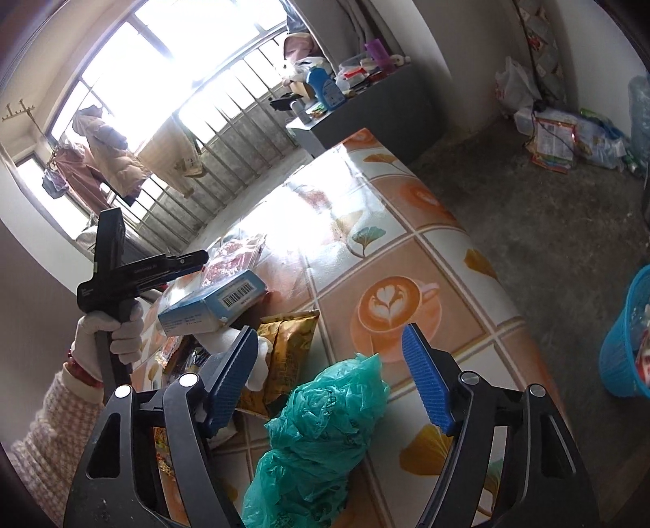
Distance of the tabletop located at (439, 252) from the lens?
Estimated at 16.6 centimetres.
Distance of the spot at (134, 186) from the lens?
Estimated at 125.9 centimetres.
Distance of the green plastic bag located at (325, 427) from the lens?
Estimated at 9.3 centimetres.
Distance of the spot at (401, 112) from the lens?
Estimated at 87.2 centimetres.
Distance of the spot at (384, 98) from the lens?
Estimated at 81.1 centimetres.
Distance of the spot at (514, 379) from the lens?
Estimated at 9.5 centimetres.
